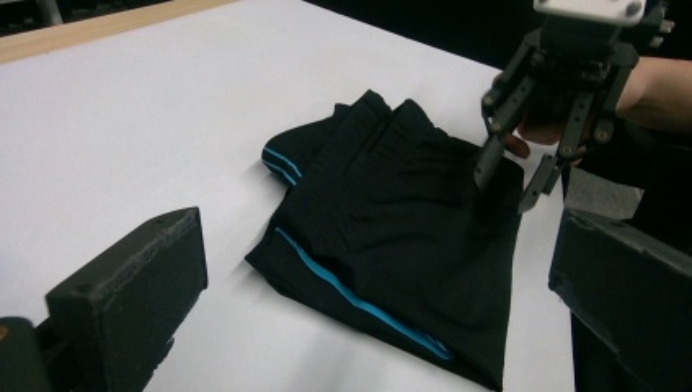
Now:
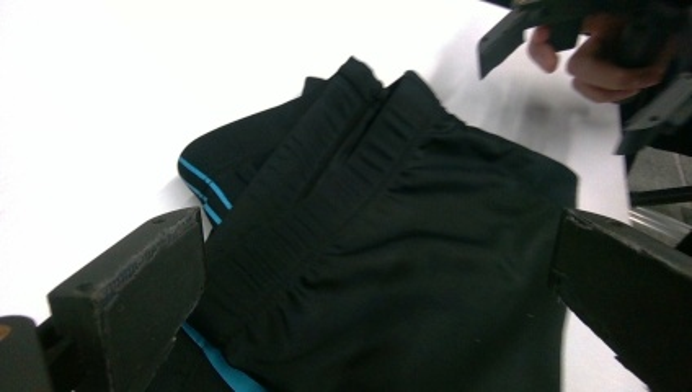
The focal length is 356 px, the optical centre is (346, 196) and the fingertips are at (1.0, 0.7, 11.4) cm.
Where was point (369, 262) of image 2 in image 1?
[389, 210]
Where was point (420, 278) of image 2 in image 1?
[420, 222]
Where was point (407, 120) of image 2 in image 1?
[408, 129]
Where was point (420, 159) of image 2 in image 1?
[417, 154]
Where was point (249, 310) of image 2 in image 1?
[323, 227]
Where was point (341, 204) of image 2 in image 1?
[368, 179]
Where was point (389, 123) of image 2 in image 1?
[396, 131]
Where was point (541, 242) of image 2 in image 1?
[498, 208]
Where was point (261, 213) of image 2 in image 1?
[320, 180]
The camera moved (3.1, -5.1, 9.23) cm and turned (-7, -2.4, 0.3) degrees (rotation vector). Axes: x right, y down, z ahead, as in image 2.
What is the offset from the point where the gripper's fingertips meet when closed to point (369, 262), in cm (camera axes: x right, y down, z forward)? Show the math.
Match in image 1: (389, 210)
Lens distortion: small
With the camera's turn undone = (389, 210) rotated by (7, 2.4, -0.3) degrees = (404, 166)
Shift in y = 166 - 262 = -96 px
Pixels from centre = 166 - 196 = -30 px
Depth = (focal length * move down - pixels from centre * move ahead) / shift = (356 * (-5.1) - (-30) * 9.23) / (-96) = (-1815.6 - (-276.9)) / (-96) = -1538.7 / (-96) = 16.0 cm
Right of the camera = (x - centre x) * depth / focal length = (369 - 346) * 16.0 / 356 = 1.0 cm
Down from the camera = (y - centre y) * depth / focal length = (262 - 196) * 16.0 / 356 = 3.0 cm
From the fingertips = (right, down, depth) - fingertips = (1.0, 3.0, 16.0) - (1.0, 0.7, 11.4) = (0.0, 2.3, 4.6) cm
Between the fingers? no
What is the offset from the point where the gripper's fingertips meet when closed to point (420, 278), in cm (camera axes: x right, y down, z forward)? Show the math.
Match in image 1: (420, 222)
Lens distortion: small
With the camera's turn undone = (420, 222) rotated by (7, 2.4, -0.3) degrees = (436, 178)
Shift in y = 178 - 278 = -100 px
Pixels from centre = 178 - 196 = -18 px
Depth = (focal length * move down - pixels from centre * move ahead) / shift = (356 * (-5.1) - (-18) * 9.23) / (-100) = (-1815.6 - (-166.14)) / (-100) = -1649.46 / (-100) = 16.5 cm
Right of the camera = (x - centre x) * depth / focal length = (420 - 346) * 16.5 / 356 = 3.4 cm
Down from the camera = (y - centre y) * depth / focal length = (278 - 196) * 16.5 / 356 = 3.8 cm
From the fingertips = (right, down, depth) - fingertips = (3.4, 3.8, 16.5) - (1.0, 0.7, 11.4) = (2.4, 3.1, 5.1) cm
Between the fingers? no
